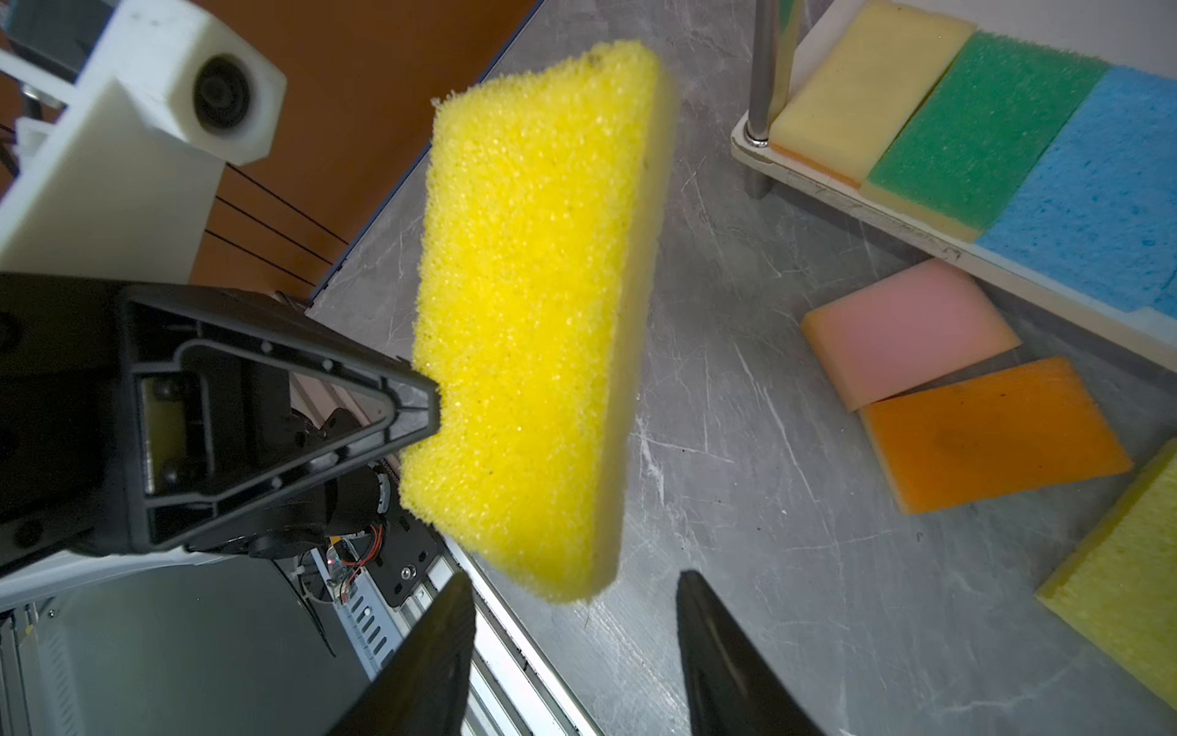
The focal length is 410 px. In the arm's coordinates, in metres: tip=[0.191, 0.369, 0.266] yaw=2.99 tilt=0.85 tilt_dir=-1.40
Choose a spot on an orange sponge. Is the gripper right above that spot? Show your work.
Orange sponge: pixel (1003, 433)
Spot straight below the gripper: (573, 590)
Gap right in the image: about 0.203 m
Gap up in the image: about 0.055 m
Image right, in the arm's axes = (cos(yaw), sin(yaw)) = (cos(2.99), sin(2.99)) = (-0.989, 0.151)
Image up, in the arm's axes = (-sin(yaw), cos(yaw)) = (-0.151, -0.989)
Move = gap right * image right + gap up * image up = 0.203 * (-0.989, 0.151) + 0.055 * (-0.151, -0.989) = (-0.209, -0.024) m
New position = tip + move = (0.191, 0.369) + (-0.209, -0.024) = (-0.018, 0.345) m
Length of the move = sqrt((-0.209)^2 + (-0.024)^2) = 0.210 m
Lined up (within 0.02 m)? 0.210 >= 0.02, so no
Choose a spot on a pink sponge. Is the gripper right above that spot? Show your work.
Pink sponge: pixel (917, 325)
Spot straight below the gripper: (573, 590)
Gap right in the image: about 0.170 m
Gap up in the image: about 0.123 m
Image right, in the arm's axes = (cos(yaw), sin(yaw)) = (cos(2.99), sin(2.99)) = (-0.989, 0.151)
Image up, in the arm's axes = (-sin(yaw), cos(yaw)) = (-0.151, -0.989)
Move = gap right * image right + gap up * image up = 0.170 * (-0.989, 0.151) + 0.123 * (-0.151, -0.989) = (-0.187, -0.096) m
New position = tip + move = (0.191, 0.369) + (-0.187, -0.096) = (0.004, 0.273) m
Length of the move = sqrt((-0.187)^2 + (-0.096)^2) = 0.210 m
Lined up (within 0.02 m)? 0.210 >= 0.02, so no
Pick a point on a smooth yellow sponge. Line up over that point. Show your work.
Smooth yellow sponge: pixel (843, 118)
Spot straight below the gripper: (573, 590)
Gap right in the image: about 0.136 m
Gap up in the image: about 0.243 m
Image right, in the arm's axes = (cos(yaw), sin(yaw)) = (cos(2.99), sin(2.99)) = (-0.989, 0.151)
Image up, in the arm's axes = (-sin(yaw), cos(yaw)) = (-0.151, -0.989)
Move = gap right * image right + gap up * image up = 0.136 * (-0.989, 0.151) + 0.243 * (-0.151, -0.989) = (-0.171, -0.220) m
New position = tip + move = (0.191, 0.369) + (-0.171, -0.220) = (0.020, 0.149) m
Length of the move = sqrt((-0.171)^2 + (-0.220)^2) = 0.279 m
Already lined up (within 0.02 m)? 0.279 >= 0.02, so no
